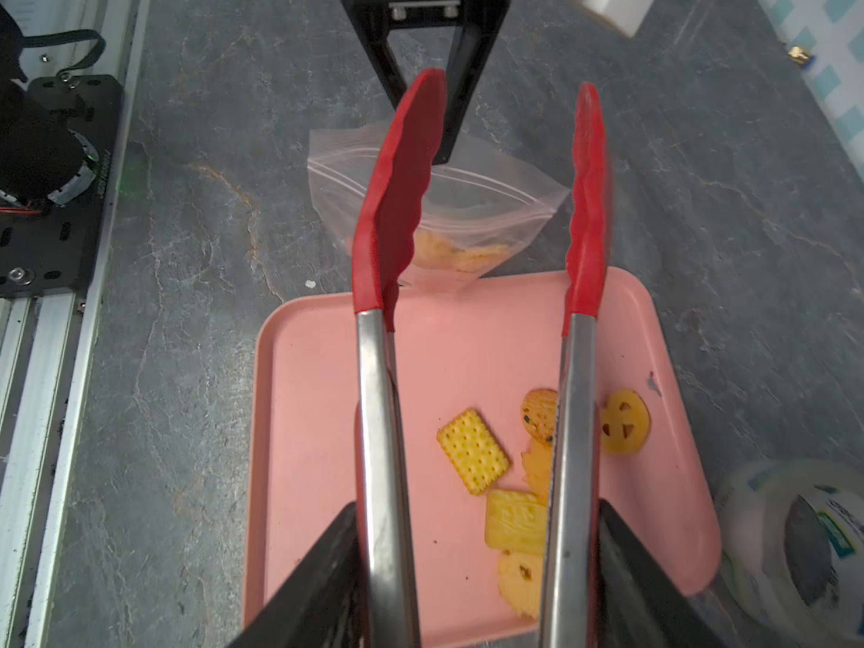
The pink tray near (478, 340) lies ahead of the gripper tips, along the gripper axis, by 20.4 centimeters.
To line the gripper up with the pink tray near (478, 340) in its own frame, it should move 0.3 centimeters left and 7.1 centimeters down.
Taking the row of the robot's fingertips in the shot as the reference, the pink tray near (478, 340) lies above it.
